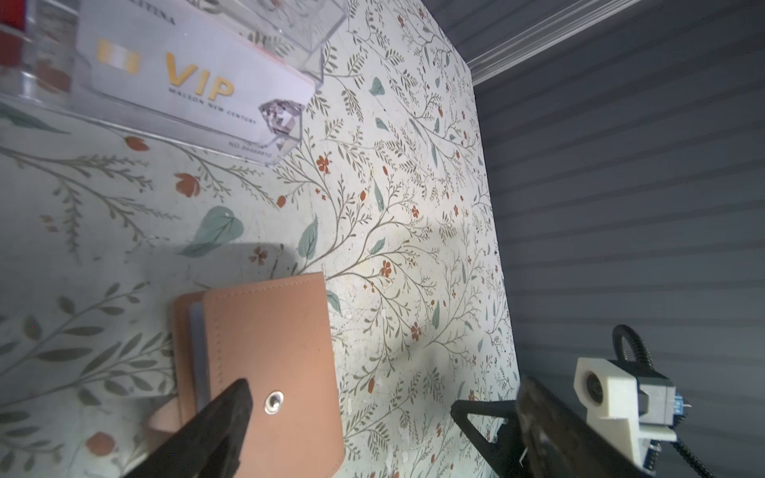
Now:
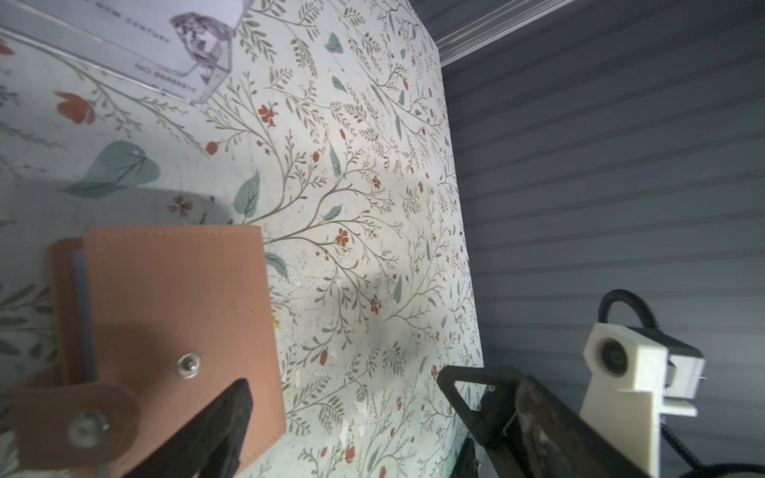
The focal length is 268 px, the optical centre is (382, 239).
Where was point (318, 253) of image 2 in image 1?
[365, 286]
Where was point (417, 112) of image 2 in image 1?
[452, 137]
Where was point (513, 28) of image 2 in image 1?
[548, 45]
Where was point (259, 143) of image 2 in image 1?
[317, 191]
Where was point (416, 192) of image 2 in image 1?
[452, 216]
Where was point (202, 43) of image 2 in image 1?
[280, 120]
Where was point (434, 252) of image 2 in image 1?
[470, 275]
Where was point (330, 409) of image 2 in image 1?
[377, 435]
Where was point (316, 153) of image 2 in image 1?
[363, 192]
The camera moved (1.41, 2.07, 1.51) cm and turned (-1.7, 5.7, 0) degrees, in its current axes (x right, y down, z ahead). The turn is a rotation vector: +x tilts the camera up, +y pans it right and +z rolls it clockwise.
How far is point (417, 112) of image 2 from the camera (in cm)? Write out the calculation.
Same point in image 1: (452, 137)
Lens distortion: small, but non-square pixels can throw off triangulation
Depth by eye: about 44.3 cm
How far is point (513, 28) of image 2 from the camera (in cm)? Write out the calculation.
Same point in image 1: (548, 45)
Lens distortion: small, but non-square pixels can throw off triangulation
Depth by eye: about 57.9 cm
